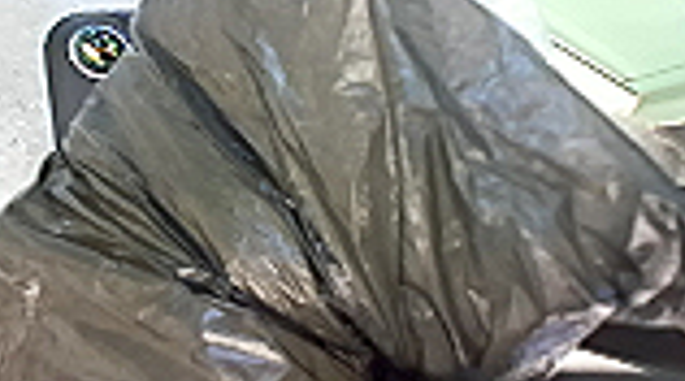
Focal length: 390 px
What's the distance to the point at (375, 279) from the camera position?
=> It's about 12.3 cm away.
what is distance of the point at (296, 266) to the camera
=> The depth is 13.2 cm.
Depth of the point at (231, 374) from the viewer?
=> Approximately 12.1 cm.
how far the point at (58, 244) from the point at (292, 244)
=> They're about 8.9 cm apart.
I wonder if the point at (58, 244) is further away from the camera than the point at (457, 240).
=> yes
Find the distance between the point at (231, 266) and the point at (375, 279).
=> Best guess: 5.0 cm.
